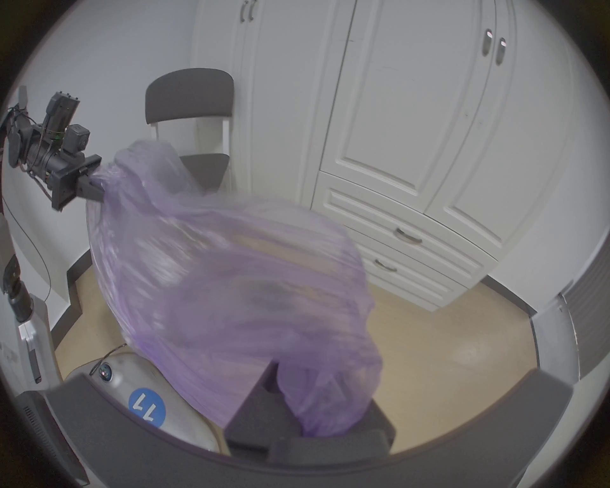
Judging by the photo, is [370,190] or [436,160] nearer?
[436,160]

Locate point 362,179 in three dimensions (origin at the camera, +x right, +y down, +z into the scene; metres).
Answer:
(0.196, -0.219, 0.521)

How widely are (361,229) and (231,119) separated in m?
0.720

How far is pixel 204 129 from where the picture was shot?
0.668 m

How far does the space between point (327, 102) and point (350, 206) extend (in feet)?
1.198

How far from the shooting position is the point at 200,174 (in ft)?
1.478

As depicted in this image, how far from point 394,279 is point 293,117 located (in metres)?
0.788

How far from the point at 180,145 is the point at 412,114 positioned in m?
1.130

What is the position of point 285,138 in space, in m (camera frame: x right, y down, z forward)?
(-0.073, -0.398, 0.548)

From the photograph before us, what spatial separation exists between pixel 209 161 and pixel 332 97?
1.602 ft

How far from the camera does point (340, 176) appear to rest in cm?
54.9

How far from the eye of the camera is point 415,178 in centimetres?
43.3

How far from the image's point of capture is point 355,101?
377 mm

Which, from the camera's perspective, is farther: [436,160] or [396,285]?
[396,285]

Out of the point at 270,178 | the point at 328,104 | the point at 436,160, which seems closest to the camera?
the point at 436,160

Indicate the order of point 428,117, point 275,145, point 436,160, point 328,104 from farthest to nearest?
point 275,145, point 328,104, point 436,160, point 428,117

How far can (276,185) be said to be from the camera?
70.4 cm

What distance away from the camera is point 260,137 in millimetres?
586

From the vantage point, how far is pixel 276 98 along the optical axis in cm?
45.8

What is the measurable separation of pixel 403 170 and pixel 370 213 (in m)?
0.189

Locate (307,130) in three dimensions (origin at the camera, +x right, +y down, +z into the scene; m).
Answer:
(0.007, -0.393, 0.497)

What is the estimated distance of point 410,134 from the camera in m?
0.366

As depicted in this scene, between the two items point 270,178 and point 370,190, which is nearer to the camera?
point 370,190
